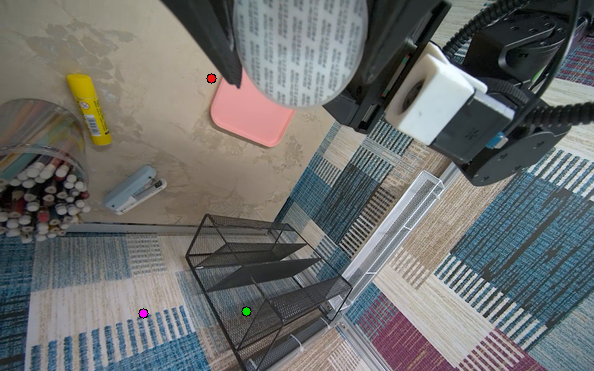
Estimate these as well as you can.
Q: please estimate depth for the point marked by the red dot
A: Maybe 42.5 cm.
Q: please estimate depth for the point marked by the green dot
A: I'd say 52.8 cm.
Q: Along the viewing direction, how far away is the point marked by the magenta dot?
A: Depth: 39.3 cm.
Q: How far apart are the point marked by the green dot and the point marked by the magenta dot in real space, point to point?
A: The distance is about 22.1 cm.
